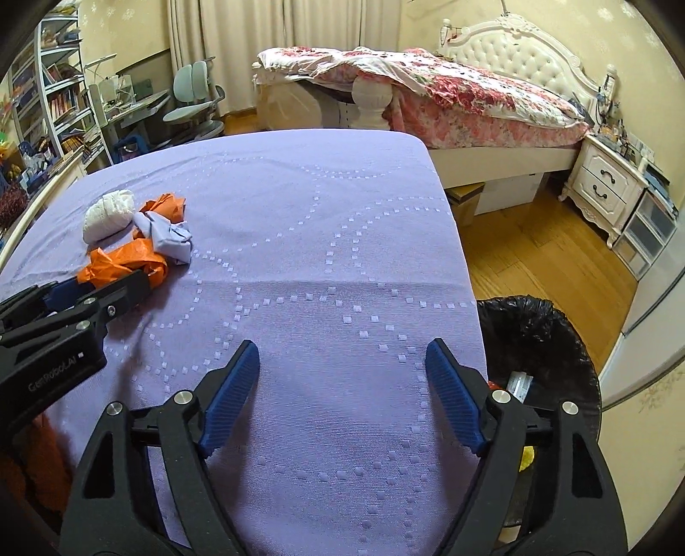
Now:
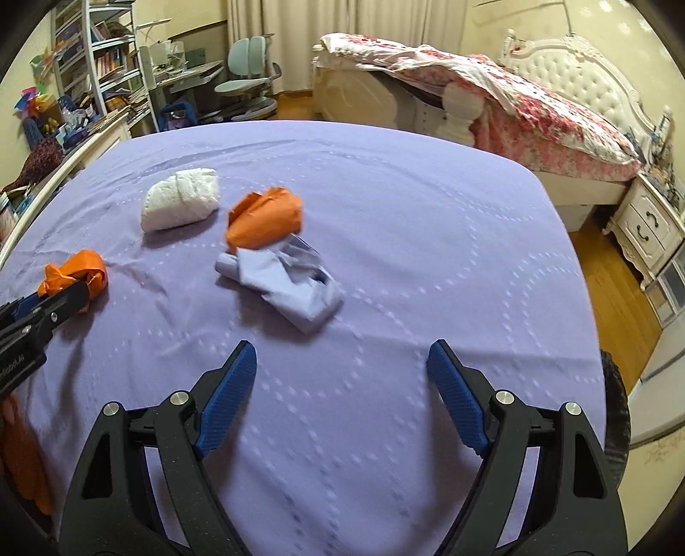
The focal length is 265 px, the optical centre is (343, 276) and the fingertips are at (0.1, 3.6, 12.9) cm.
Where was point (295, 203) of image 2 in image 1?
[176, 202]
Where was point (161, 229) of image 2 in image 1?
[97, 240]
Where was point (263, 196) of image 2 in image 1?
[156, 202]
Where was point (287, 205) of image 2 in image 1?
[170, 205]
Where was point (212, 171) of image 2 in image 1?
[127, 191]
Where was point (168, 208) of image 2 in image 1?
[99, 223]
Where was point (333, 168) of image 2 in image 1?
[220, 172]
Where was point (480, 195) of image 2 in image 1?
[338, 165]
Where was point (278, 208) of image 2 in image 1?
[164, 208]
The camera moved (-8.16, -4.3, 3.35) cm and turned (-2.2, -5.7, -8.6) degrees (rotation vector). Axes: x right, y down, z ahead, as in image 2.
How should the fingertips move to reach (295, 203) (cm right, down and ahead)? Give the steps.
Match in image 1: (176, 202)
Lens distortion: too large to triangulate
Depth ≈ 16.5 cm
Right of the camera ≈ -3.1 cm
Down from the camera ≈ -4.7 cm
From the fingertips = (right, down, depth) - fingertips = (-3.1, -4.7, 16.5) - (0.1, 3.6, 12.9) = (-3.2, -8.3, 3.6) cm
Would the fingertips close on that exact spot? no
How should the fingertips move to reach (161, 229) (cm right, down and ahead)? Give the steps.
Match in image 1: (97, 240)
Lens distortion: too large to triangulate
Depth ≈ 16.5 cm
Right of the camera ≈ -14.0 cm
Down from the camera ≈ -3.6 cm
From the fingertips = (right, down, depth) - fingertips = (-14.0, -3.6, 16.5) - (0.1, 3.6, 12.9) = (-14.1, -7.2, 3.6) cm
Would the fingertips close on that exact spot? no
